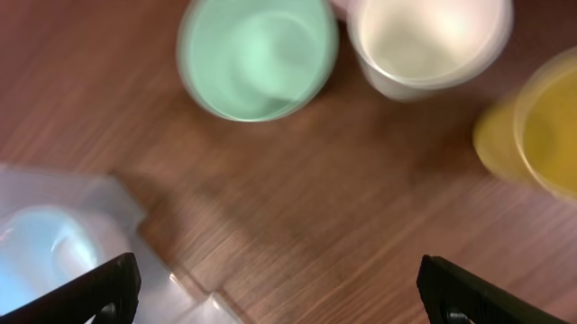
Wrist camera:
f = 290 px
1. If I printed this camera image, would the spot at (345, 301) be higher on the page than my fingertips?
no
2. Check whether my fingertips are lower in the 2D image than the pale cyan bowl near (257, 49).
yes
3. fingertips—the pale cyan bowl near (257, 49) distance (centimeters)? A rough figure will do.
23
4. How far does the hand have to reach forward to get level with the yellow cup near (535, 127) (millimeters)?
138
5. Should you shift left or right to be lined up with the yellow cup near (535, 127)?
right
